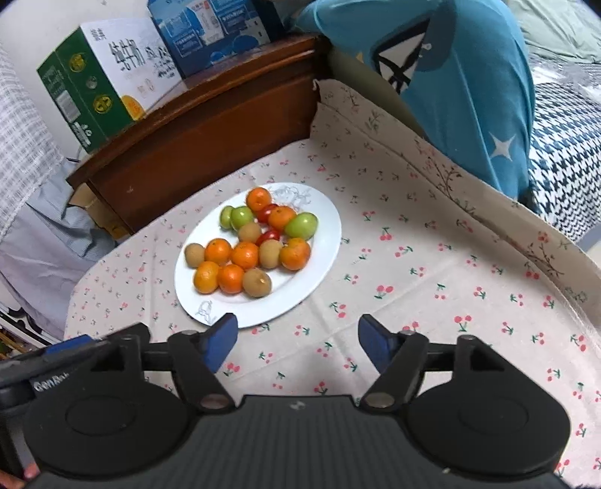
I want to know how far the point at (296, 292) is from the camera. Report lengths in inches.
10.0
In terms of distance from the camera, does the point at (393, 30) exceed the point at (390, 72)? Write 1 for yes and 0 for no.
0
distance camera the point at (108, 74)
Report lengths in inches.
10.7
Kindly provide the distance between the point at (88, 316) and the point at (390, 72). Report lengths in inches.
20.8
